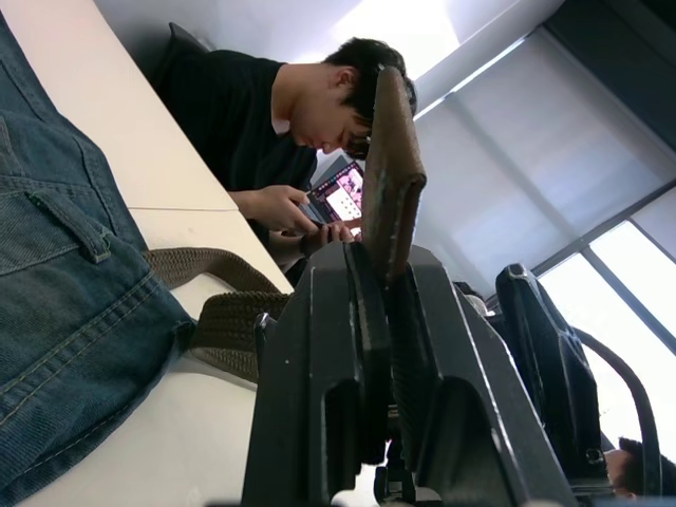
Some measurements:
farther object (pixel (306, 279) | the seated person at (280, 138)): The seated person at (280, 138)
